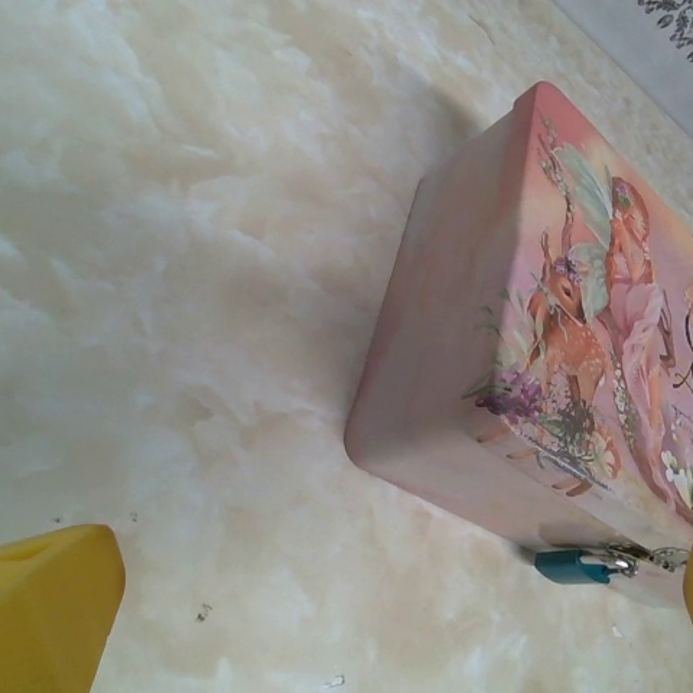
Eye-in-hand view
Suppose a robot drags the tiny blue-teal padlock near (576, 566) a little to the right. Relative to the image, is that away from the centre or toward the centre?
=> away from the centre
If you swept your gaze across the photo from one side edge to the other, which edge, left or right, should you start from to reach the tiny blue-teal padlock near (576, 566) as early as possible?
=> right
